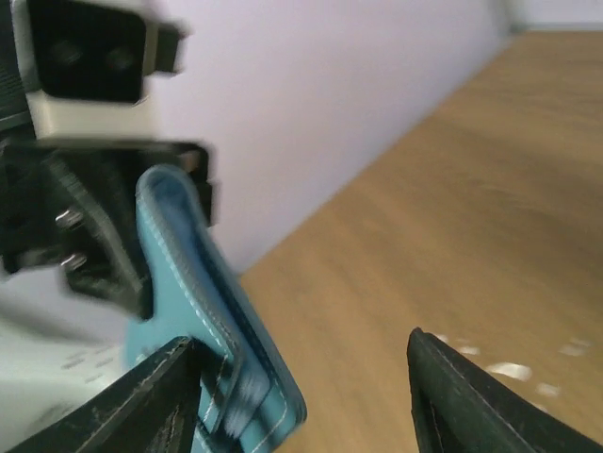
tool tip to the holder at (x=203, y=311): 0.03 metres
